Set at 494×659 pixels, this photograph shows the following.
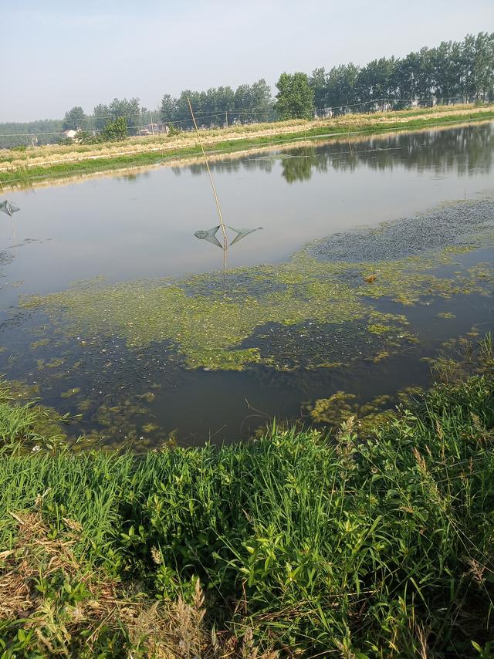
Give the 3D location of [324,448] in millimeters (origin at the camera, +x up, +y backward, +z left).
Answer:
(-690, -2480, -449)

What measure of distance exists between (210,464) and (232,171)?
20463 mm

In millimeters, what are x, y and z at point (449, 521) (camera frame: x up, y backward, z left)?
(-798, -1783, -843)

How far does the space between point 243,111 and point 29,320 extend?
70892 millimetres

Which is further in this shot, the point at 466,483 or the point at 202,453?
the point at 202,453

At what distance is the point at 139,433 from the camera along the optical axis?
12.7 feet

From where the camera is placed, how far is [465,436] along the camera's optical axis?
8.13 feet

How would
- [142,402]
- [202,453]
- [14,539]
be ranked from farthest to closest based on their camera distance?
[142,402], [202,453], [14,539]

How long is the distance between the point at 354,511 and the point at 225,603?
27.1 inches

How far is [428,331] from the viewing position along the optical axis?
4828 mm

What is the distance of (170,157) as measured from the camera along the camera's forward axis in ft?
103

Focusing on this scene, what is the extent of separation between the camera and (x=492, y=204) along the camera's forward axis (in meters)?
9.89

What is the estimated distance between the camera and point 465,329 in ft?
15.6

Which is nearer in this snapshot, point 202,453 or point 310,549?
point 310,549

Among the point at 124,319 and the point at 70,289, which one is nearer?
the point at 124,319

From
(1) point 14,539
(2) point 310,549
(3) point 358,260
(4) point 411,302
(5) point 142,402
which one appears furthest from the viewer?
(3) point 358,260

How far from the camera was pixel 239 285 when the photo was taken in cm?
705

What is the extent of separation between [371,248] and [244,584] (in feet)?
23.2

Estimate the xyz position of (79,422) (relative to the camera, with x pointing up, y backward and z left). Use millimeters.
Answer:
(-895, -4121, 1607)

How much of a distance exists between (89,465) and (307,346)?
2721 millimetres

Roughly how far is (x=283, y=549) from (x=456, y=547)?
2.40 feet

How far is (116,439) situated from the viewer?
12.6 feet

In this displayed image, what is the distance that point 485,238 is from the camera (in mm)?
7785
